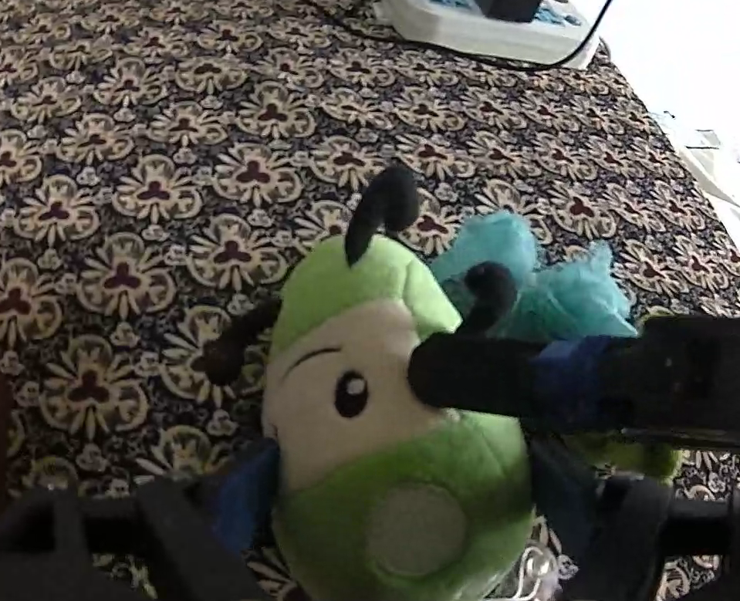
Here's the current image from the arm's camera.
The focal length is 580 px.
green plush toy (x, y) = (394, 414)
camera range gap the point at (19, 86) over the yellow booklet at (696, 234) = No yellow booklet in view
